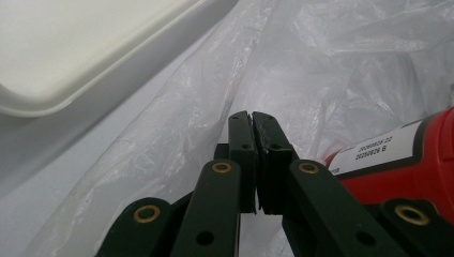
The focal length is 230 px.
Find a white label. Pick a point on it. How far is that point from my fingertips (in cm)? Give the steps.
Where the fingertips would meet: pixel (247, 132), depth ≈ 11.2 cm
White label: pixel (388, 148), depth ≈ 9.4 cm
Ahead = object depth − fingertip depth = 9.4 − 11.2 = -1.8 cm
Right of the fingertips ≈ 5.6 cm
Down from the fingertips ≈ 0.6 cm
Distance = √(ahead² + right² + down²) = √((-1.8)² + 5.6² + 0.6²) = 5.9 cm
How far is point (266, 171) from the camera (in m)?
0.077
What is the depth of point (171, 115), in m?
0.118
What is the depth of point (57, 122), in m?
0.100
